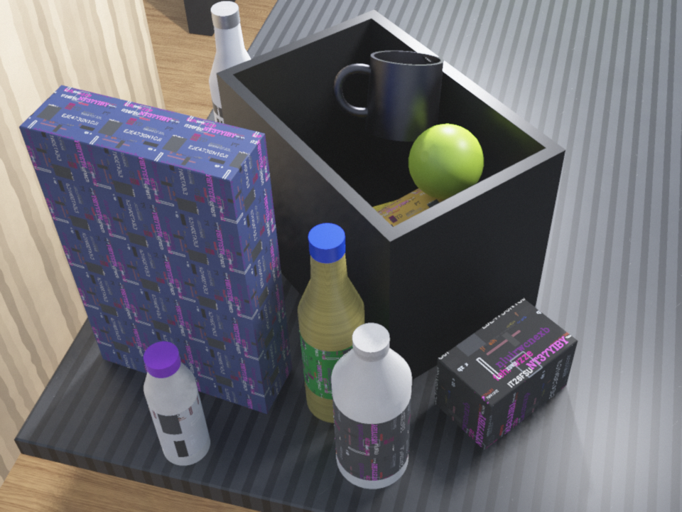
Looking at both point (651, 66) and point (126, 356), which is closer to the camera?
point (126, 356)

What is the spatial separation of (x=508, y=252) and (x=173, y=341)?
0.336 meters

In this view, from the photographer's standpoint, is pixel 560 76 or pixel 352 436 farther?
pixel 560 76

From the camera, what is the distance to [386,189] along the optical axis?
3.689 ft

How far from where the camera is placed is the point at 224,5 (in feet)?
3.287

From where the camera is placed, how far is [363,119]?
1086 millimetres

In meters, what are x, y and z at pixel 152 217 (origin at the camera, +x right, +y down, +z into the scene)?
(-0.156, -0.032, 0.750)

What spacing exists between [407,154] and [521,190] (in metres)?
0.253

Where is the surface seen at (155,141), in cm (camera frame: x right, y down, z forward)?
(-14.6, -9.0, 71.6)

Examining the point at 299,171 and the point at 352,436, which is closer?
the point at 352,436

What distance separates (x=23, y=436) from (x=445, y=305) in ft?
1.426

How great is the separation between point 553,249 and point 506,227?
0.215 meters

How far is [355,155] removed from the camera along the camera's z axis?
1118 millimetres

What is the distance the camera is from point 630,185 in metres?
1.119

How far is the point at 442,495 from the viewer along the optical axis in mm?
838

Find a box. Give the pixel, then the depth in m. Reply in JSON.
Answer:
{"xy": [168, 237], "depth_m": 0.762}

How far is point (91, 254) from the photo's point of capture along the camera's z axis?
2.711 feet

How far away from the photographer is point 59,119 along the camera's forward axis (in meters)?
0.739
